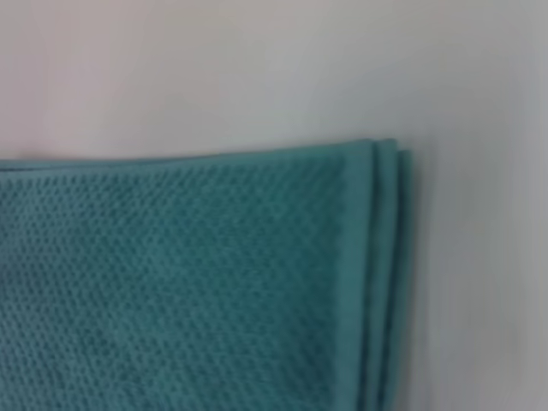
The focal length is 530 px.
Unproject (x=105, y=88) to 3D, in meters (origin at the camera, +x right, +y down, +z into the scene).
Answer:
(-0.088, -0.064, 0.305)

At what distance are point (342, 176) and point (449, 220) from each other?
0.052m

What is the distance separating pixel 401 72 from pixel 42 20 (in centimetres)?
21.3

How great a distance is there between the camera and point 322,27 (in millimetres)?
269

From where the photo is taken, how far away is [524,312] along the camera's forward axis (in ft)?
0.767

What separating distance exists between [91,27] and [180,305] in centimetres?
16.8

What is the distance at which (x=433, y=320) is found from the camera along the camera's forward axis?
0.797 feet

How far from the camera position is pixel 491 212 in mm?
240

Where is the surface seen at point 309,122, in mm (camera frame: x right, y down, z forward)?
(25, -39, 267)

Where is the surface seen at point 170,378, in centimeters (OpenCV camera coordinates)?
(-4.5, 9.0, 27.1)

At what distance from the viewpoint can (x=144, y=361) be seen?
0.278 m

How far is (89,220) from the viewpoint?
30.3 centimetres

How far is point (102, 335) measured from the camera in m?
0.289

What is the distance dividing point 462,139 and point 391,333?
0.095 meters

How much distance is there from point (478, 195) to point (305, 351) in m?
0.107

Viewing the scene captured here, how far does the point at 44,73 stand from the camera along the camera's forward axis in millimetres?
318

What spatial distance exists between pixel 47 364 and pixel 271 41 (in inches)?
8.50

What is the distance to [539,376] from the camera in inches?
9.05
